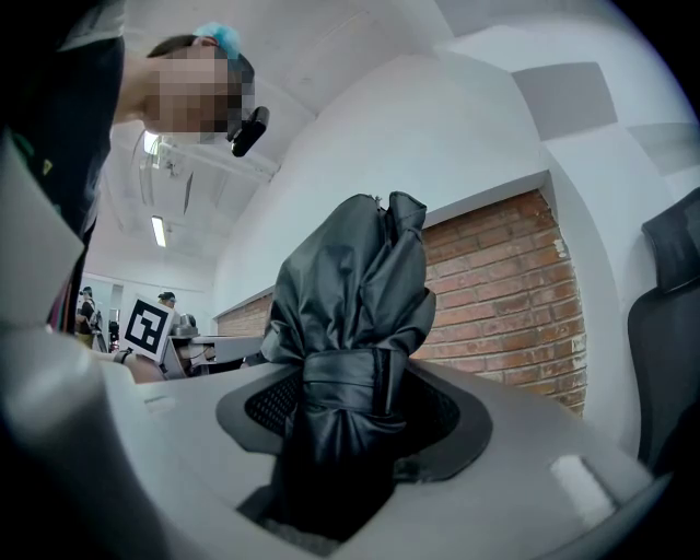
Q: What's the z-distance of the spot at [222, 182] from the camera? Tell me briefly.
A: The depth of the spot at [222, 182] is 183 cm.
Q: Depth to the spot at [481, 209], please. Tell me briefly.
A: Measured from the camera, the spot at [481, 209] is 47 cm away.
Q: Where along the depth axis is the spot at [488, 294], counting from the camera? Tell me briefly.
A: Looking through the camera, the spot at [488, 294] is about 44 cm away.
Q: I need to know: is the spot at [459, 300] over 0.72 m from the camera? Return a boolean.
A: False
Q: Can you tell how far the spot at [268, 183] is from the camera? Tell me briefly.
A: In camera coordinates, the spot at [268, 183] has a depth of 170 cm.
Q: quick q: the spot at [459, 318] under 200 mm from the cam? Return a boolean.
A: False
